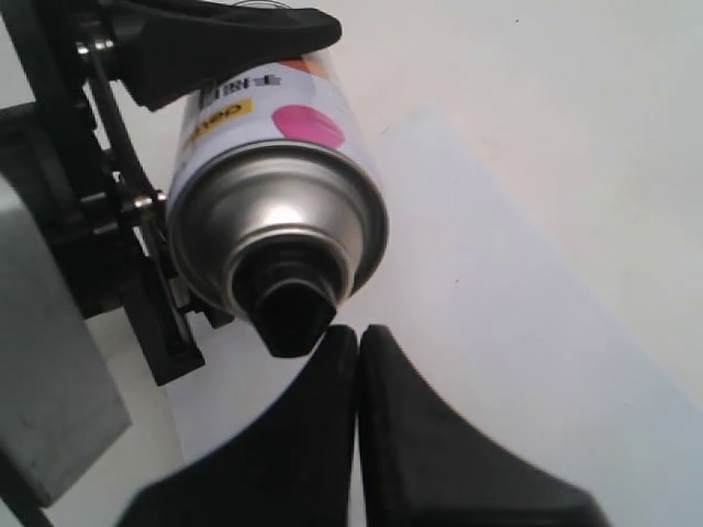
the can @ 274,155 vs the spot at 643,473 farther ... The spot at 643,473.
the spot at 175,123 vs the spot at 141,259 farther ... The spot at 175,123.
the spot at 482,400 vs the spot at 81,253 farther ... The spot at 482,400.
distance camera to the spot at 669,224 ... 28 cm.
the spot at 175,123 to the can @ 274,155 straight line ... 32 cm.
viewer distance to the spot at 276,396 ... 29 cm.
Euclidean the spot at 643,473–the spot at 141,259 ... 22 cm.
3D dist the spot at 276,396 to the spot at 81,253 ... 16 cm.
